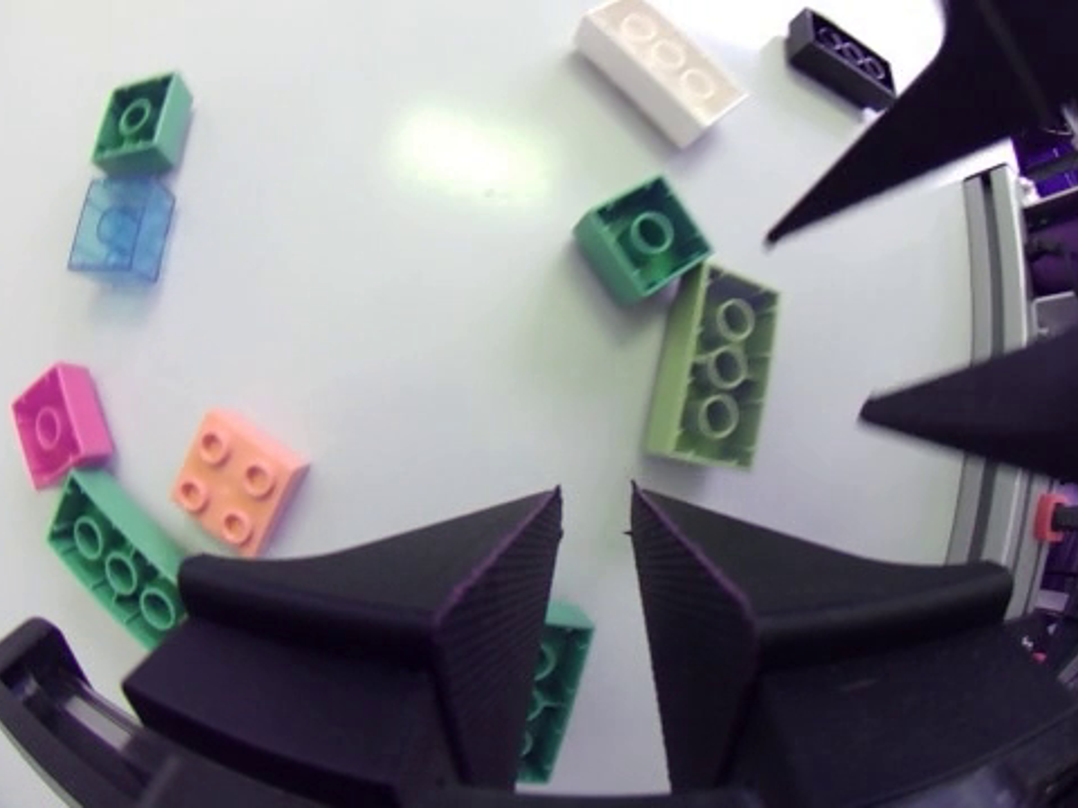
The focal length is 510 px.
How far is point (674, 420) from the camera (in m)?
0.152
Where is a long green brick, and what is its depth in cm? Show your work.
Pixel: (713, 378)
Endpoints: (697, 460), (733, 275)
Span in the image = sqrt((733 - 697)^2 + (460 - 275)^2) = 188 px
Physical span ≈ 6.1 cm
Depth = focal length * physical span / span in the image = 510 * 6.1 / 188 = 16.5 cm
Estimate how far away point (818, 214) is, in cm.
10.2
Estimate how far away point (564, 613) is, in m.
0.138
